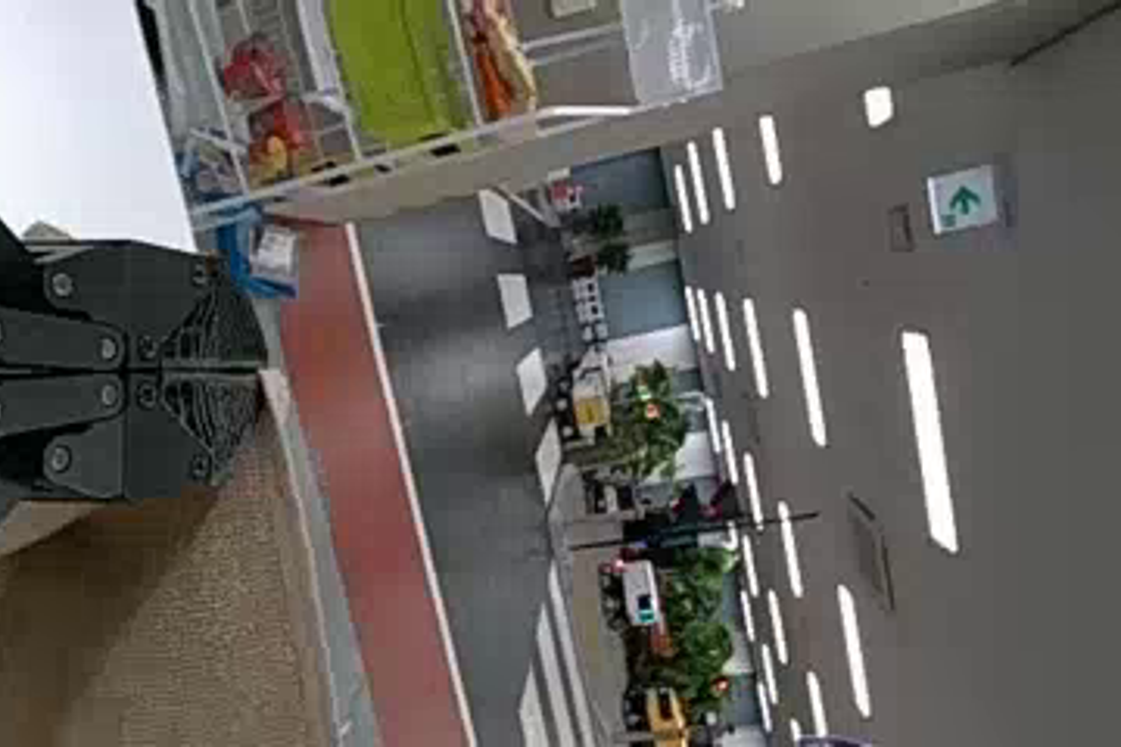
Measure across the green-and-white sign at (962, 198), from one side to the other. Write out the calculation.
Actual size ≈ 22.3 cm
Edge pixels: (958, 173), (968, 228)
Apparent size = sqrt((968 - 958)^2 + (228 - 173)^2) = 56 px
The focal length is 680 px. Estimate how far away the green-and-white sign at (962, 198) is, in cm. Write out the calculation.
Depth = focal length * actual size / apparent size = 680 * 22.3 / 56 = 270.8 cm
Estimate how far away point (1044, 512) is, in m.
2.847
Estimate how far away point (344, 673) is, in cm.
221.7
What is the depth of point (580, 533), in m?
7.427
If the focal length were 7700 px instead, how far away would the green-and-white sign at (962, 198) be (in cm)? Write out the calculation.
Depth = focal length * actual size / apparent size = 7700 * 22.3 / 56 = 3066.2 cm
